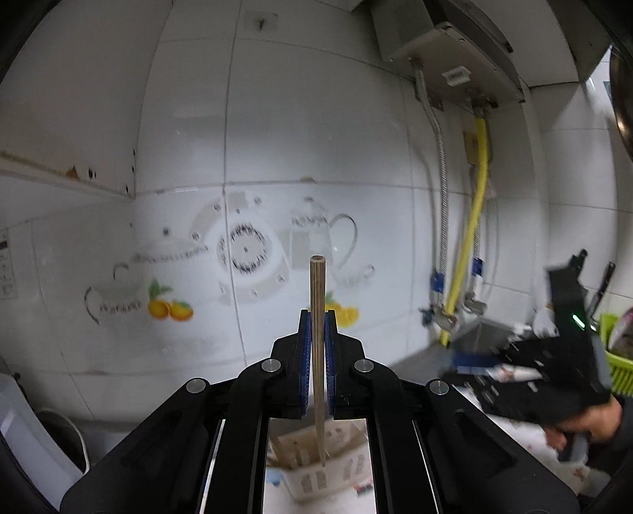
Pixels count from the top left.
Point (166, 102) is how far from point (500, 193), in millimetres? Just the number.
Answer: 751
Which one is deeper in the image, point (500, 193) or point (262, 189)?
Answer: point (500, 193)
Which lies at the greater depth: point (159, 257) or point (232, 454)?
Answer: point (159, 257)
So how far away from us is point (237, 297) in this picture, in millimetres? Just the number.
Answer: 317
